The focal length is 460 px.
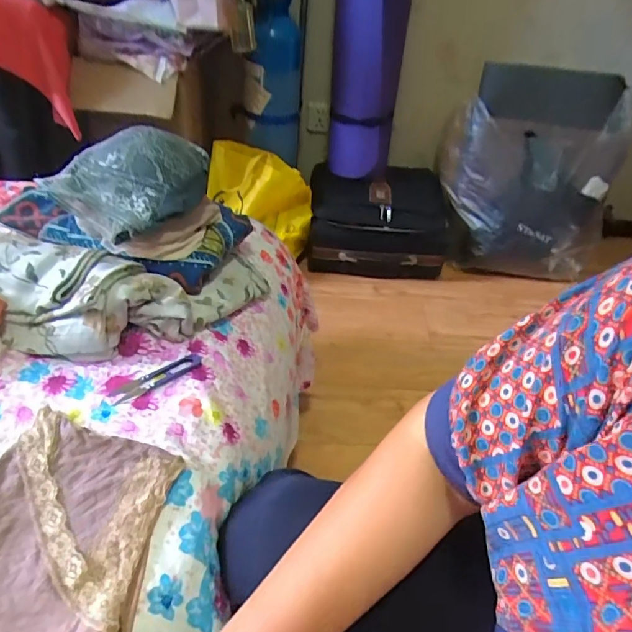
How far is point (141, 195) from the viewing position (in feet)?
1.741

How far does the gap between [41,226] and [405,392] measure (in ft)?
2.845

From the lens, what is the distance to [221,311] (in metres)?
0.579

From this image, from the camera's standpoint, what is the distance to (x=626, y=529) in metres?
0.220

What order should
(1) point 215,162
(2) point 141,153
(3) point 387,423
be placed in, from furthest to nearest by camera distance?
1. (1) point 215,162
2. (3) point 387,423
3. (2) point 141,153

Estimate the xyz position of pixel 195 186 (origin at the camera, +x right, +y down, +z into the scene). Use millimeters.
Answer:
(-151, -162, 571)

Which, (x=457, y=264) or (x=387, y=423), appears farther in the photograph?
(x=457, y=264)

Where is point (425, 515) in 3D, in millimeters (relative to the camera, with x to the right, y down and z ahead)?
(84, 152, 347)

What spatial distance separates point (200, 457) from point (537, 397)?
32.8 cm

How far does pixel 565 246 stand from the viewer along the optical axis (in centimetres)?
144.0

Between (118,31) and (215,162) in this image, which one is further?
(215,162)

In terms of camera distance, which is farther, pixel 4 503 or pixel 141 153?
pixel 141 153

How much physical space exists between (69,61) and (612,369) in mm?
1318

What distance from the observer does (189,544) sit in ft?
1.331

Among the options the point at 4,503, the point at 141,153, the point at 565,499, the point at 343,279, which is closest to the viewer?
the point at 565,499

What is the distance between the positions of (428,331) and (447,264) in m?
0.290

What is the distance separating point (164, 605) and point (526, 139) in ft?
4.483

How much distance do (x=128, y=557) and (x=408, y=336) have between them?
3.382 ft

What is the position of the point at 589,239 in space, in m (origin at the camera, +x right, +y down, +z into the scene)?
(0.876, -0.244, 1.458)

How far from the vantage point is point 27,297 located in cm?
52.0

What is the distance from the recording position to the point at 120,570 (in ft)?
1.228

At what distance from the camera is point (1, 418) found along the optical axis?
0.449 m

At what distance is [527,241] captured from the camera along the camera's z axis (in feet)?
4.612
